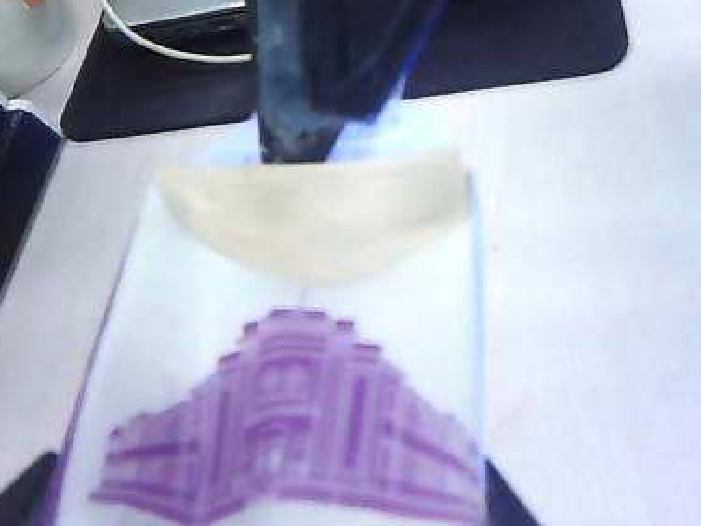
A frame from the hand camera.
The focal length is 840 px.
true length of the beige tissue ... 3.9 cm
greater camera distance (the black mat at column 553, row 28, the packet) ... The black mat
